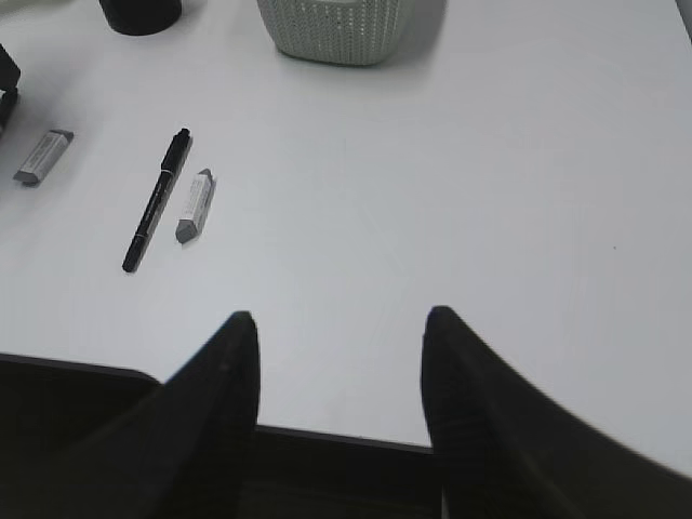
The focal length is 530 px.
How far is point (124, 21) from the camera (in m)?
0.53
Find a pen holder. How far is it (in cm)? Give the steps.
Position in the image: (332, 31)
Edge pixels: (269, 32), (401, 32)
Apparent span = 401 − 269 = 132 px
Physical span ≈ 12.1 cm
Distance from the camera = focal length × physical span ÷ apparent span = 530 × 12.1 ÷ 132 = 48.6 cm
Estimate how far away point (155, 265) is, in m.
0.39
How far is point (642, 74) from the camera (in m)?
0.50
